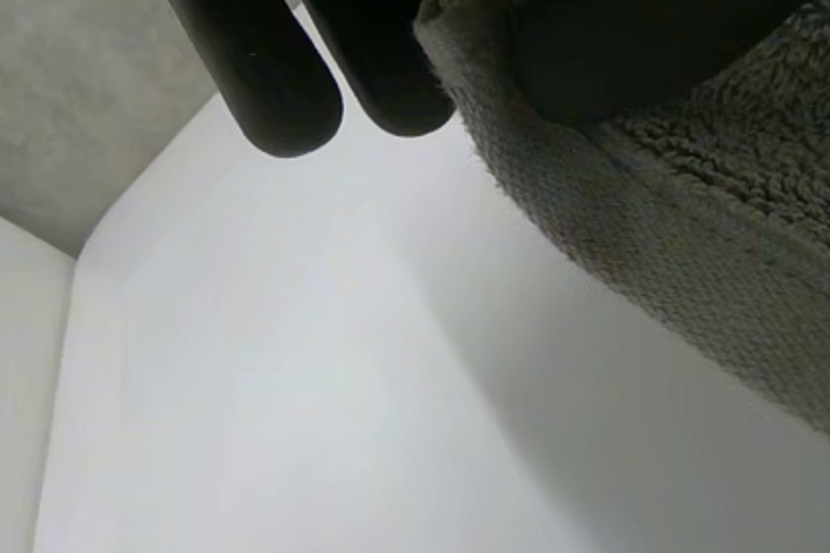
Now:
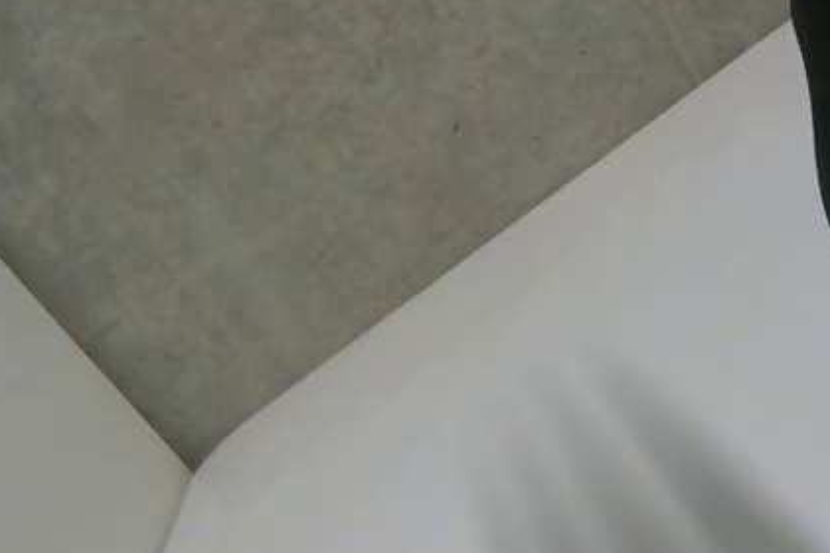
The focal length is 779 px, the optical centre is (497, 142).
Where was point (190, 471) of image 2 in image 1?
[72, 257]
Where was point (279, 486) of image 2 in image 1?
[171, 242]
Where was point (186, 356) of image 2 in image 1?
[28, 142]
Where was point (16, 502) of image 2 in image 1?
out of view
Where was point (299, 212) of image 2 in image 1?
out of view
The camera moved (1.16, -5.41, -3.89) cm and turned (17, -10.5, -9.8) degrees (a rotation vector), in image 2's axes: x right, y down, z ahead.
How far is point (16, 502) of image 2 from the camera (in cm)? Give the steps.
Same point in image 1: out of view, so can't triangulate
Estimated depth: about 45.8 cm
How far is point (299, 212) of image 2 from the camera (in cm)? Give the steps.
Same point in image 1: out of view, so can't triangulate
Estimated depth: about 66.1 cm
